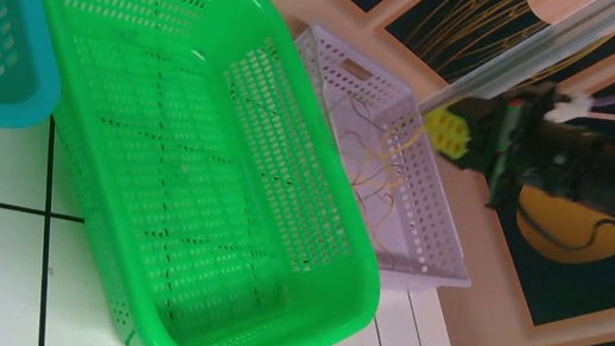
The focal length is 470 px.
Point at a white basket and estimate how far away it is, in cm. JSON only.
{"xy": [372, 108], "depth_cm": 77.3}
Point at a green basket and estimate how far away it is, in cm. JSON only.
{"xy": [229, 236], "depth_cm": 46.2}
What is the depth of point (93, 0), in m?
0.41
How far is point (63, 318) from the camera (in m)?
0.33
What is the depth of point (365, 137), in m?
0.75
